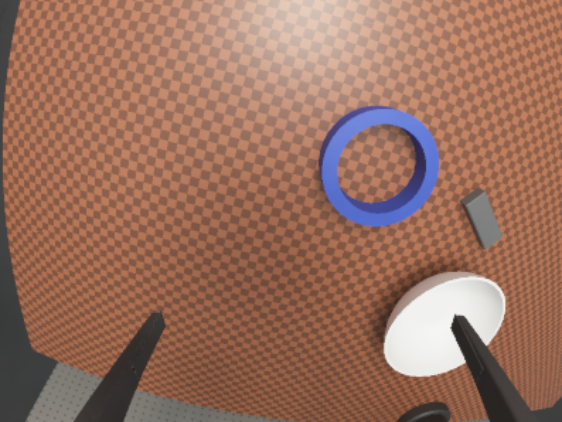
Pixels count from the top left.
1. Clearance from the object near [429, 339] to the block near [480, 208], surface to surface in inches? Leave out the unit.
1
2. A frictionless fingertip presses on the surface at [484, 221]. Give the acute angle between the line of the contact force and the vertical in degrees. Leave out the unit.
0
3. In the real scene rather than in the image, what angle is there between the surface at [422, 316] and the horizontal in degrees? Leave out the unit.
1
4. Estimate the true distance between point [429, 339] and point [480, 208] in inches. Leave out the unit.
7
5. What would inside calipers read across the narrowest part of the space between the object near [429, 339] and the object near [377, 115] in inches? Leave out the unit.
3
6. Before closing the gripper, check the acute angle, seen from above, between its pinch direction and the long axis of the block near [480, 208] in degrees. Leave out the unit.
55
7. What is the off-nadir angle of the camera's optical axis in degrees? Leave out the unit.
23
